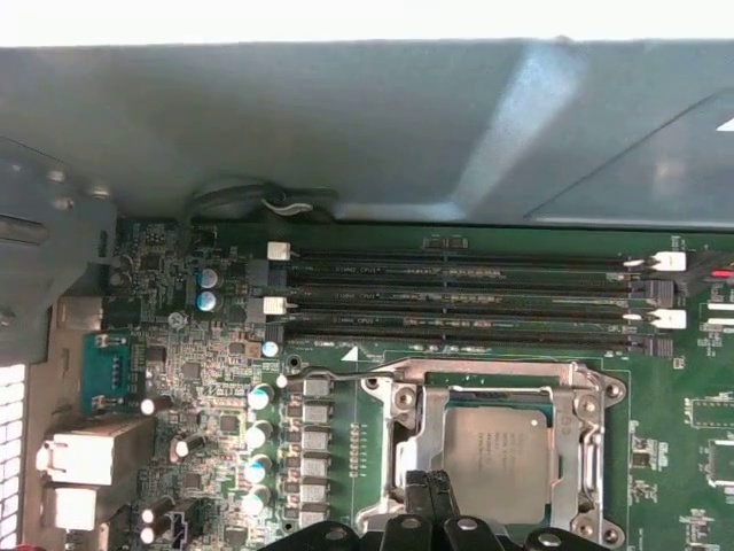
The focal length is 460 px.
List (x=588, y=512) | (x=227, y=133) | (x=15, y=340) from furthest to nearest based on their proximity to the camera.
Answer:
(x=588, y=512), (x=15, y=340), (x=227, y=133)

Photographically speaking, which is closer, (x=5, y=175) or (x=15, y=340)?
(x=5, y=175)

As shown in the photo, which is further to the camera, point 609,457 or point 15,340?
point 609,457

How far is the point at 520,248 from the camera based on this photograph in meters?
0.179

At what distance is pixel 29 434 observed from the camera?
0.156 meters

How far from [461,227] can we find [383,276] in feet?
0.120

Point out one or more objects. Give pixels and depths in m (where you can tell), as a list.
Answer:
- grey case wall [345,127]: 0.100 m
- thin wire lever [327,372]
- cpu cover [404,441]: 0.177 m

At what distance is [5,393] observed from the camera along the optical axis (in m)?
0.147

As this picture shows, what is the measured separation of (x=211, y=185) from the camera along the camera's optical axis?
14.5 centimetres

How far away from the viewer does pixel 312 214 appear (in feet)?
0.592

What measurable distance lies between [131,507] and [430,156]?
7.11 inches

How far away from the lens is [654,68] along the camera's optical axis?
0.062 m

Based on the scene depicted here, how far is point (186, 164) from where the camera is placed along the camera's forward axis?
124mm

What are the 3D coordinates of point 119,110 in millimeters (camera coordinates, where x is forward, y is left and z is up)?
(90, 49, 34)

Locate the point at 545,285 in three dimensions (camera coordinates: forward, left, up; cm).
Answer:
(17.7, -6.9, -0.2)

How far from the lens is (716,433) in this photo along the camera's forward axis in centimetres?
17.4

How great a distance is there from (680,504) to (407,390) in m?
0.114

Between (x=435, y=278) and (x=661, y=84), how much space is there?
11.9 cm
